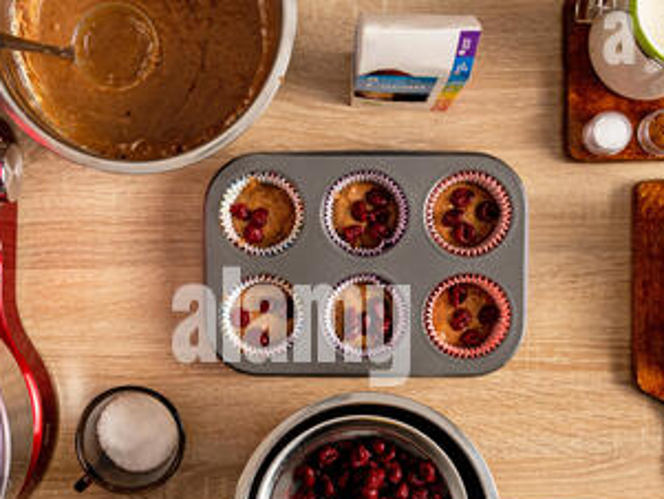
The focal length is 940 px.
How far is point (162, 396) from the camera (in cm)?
79.8
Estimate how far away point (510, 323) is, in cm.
79.1
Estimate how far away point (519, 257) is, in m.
0.789
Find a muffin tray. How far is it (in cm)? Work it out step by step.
Pixel: (343, 263)
Edge pixels: (206, 259), (526, 266)
Size in pixels = √((526 - 206)² + (266 - 259)²) = 320 px
True size ≈ 27.0 cm
Distance from the camera = focal length × true size / size in pixels = 940 × 27.0 / 320 = 79.3 cm
